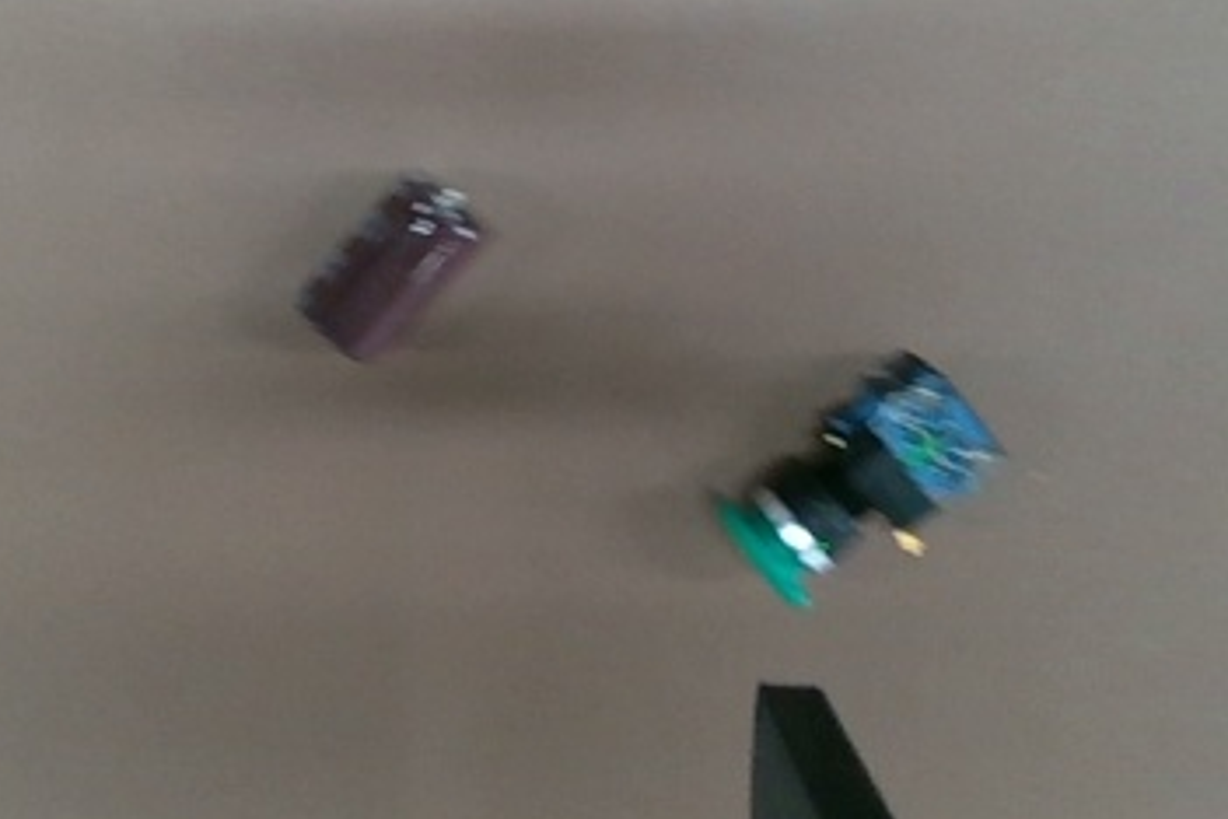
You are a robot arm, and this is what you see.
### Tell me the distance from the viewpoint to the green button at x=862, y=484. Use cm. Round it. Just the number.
39

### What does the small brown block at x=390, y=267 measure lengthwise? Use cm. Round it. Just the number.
6

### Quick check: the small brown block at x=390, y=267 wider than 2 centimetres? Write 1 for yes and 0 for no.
1

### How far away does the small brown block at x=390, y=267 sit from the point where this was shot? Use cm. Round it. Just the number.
38

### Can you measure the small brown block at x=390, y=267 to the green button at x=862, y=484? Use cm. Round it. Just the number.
15

